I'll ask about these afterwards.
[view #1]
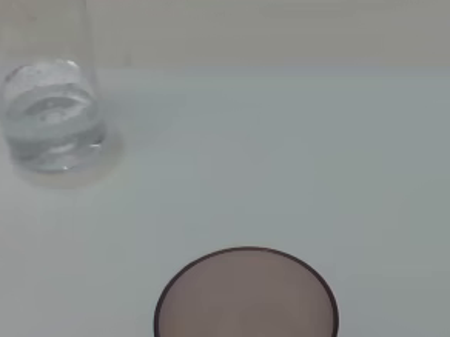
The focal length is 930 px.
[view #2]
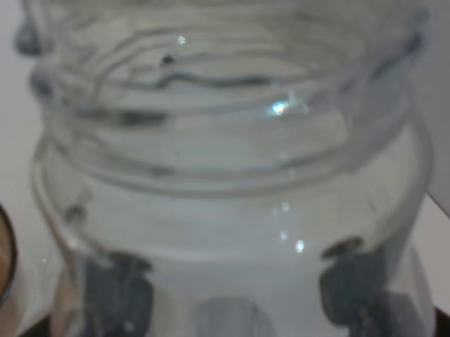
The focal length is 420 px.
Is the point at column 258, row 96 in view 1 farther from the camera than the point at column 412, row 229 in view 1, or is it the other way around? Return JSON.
{"value": "point at column 258, row 96 in view 1"}

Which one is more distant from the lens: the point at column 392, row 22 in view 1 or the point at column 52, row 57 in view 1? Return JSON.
{"value": "point at column 392, row 22 in view 1"}

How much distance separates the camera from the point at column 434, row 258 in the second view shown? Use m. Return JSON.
{"value_m": 0.349}

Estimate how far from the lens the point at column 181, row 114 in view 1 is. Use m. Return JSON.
{"value_m": 0.564}

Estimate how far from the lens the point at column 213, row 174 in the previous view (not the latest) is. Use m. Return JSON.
{"value_m": 0.523}

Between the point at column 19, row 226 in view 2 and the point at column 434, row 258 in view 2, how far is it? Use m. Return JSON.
{"value_m": 0.308}

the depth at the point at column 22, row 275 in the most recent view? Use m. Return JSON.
{"value_m": 0.228}

